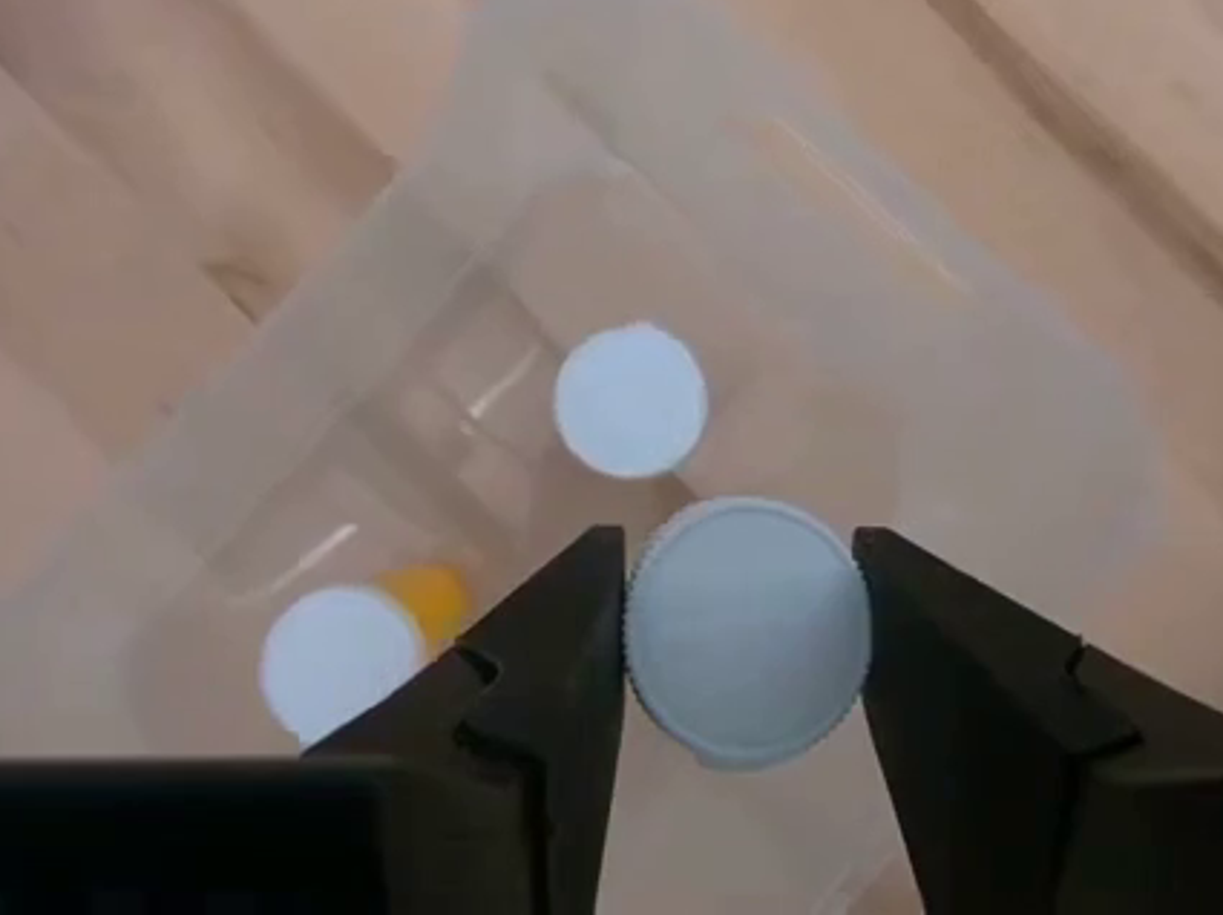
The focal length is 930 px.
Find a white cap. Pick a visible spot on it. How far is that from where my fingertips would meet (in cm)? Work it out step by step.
Where the fingertips would meet: at (751, 560), depth ≈ 10.9 cm
White cap: at (746, 617), depth ≈ 9.7 cm
Forward = object depth - fingertip depth = 9.7 - 10.9 = -1.2 cm
Right of the fingertips ≈ -0.2 cm
Down from the fingertips ≈ 0.4 cm
Total distance = √(forward² + right² + down²) = √((-1.2)² + (-0.2)² + 0.4²) = 1.3 cm
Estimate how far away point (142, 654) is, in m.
0.217
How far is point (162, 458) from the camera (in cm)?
22.0
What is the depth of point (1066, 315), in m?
0.240
